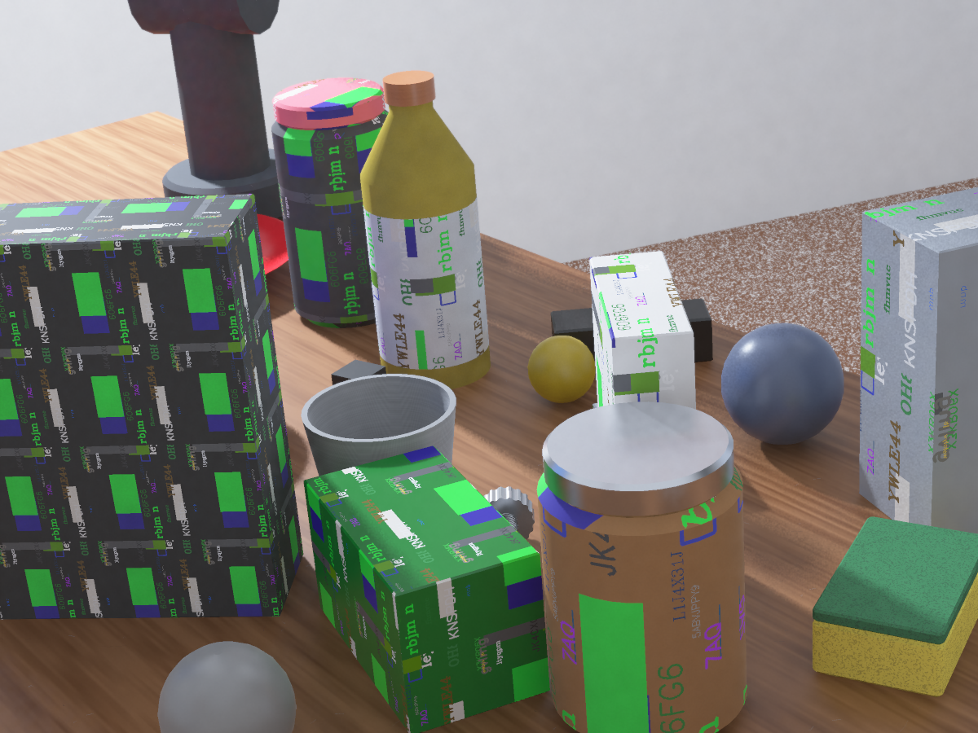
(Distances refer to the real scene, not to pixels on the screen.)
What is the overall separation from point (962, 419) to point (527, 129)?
2.825 metres

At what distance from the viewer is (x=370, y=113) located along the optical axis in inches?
44.78

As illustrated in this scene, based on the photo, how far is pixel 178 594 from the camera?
0.865 m

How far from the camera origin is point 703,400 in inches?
41.21

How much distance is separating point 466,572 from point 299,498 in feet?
0.793

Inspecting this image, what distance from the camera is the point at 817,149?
388.2cm

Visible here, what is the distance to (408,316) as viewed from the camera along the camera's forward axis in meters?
1.068

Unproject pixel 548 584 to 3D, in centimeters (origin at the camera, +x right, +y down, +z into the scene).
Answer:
(2.5, 9.0, 73.9)

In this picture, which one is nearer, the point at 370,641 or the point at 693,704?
the point at 693,704

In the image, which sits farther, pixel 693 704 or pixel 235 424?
pixel 235 424

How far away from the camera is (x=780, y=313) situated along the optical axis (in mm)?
3434

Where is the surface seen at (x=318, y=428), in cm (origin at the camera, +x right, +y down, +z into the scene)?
(-8.6, 3.1, 90.1)

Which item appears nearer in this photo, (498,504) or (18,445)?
(18,445)

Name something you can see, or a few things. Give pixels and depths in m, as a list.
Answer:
- ball (782, 384): 0.949 m
- jar (644, 570): 0.703 m

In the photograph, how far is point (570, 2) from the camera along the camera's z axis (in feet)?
11.671

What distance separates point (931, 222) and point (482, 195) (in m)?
2.823

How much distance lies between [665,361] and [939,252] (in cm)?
14.6

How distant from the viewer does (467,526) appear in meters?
0.787
